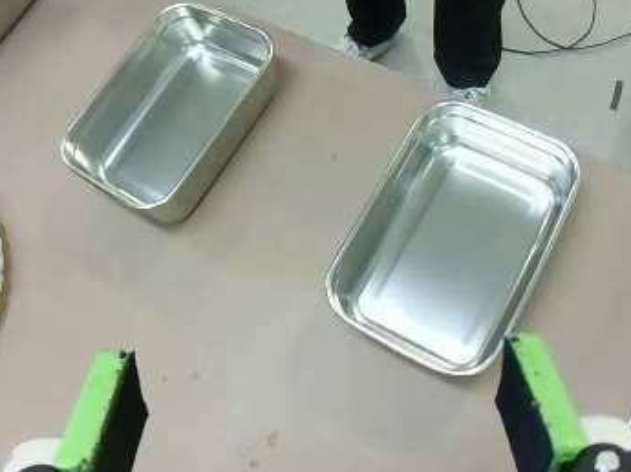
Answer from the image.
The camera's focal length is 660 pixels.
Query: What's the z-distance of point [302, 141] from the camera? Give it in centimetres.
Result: 55.7 centimetres
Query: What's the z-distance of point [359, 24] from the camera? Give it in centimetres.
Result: 148.1 centimetres
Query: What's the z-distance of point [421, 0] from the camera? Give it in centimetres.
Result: 164.9 centimetres
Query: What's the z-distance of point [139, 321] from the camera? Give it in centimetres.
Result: 52.6 centimetres
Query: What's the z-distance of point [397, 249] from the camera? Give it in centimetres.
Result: 50.8 centimetres
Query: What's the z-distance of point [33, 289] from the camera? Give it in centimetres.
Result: 55.4 centimetres
